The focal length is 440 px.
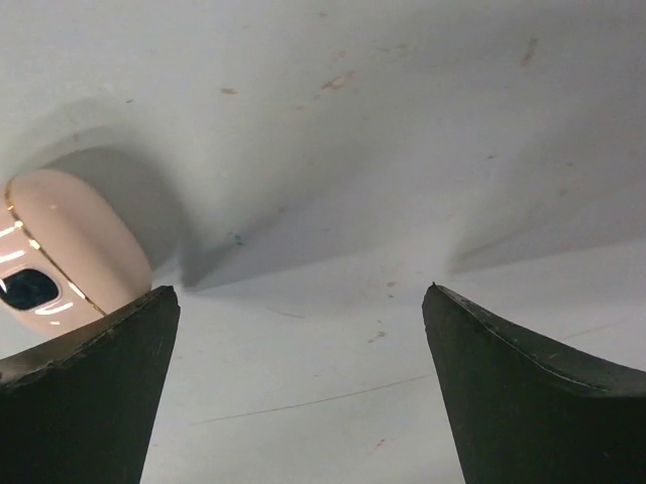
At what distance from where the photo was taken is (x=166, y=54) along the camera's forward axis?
0.11 m

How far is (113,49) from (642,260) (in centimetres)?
19.2

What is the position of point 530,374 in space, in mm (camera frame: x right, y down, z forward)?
(39, 25, 82)

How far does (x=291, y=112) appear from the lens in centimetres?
12.5

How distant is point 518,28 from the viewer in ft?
0.39

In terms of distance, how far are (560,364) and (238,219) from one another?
3.84 inches

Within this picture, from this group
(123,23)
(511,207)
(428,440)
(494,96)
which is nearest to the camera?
(123,23)

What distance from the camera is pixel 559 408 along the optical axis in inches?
2.90

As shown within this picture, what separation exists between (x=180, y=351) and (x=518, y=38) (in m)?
0.15

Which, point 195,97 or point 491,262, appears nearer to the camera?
point 195,97

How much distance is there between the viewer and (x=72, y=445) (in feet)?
0.26

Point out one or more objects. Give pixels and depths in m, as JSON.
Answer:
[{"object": "cream charging case", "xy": [52, 253], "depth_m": 0.112}]

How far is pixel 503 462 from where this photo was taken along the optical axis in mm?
93

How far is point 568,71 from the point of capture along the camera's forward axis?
5.00 inches

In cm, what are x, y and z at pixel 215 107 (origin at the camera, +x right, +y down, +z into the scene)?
(-3.1, -3.8, 12.2)

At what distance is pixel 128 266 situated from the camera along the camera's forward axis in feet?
0.41

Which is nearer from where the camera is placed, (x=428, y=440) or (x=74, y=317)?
(x=74, y=317)

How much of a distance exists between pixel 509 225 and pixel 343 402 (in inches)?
4.06
